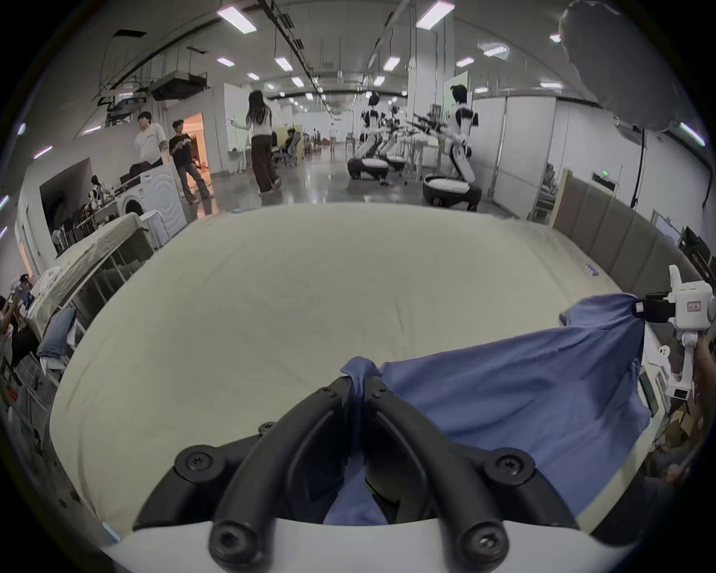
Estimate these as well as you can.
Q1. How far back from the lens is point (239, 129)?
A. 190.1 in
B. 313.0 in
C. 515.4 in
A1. A

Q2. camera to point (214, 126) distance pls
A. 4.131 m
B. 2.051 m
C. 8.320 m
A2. A

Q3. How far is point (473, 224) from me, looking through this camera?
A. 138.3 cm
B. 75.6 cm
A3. B

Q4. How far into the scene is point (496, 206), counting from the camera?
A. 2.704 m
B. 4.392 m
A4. A

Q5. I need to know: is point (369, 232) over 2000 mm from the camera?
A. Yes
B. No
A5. B

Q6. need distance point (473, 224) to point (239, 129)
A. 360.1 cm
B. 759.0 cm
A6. B

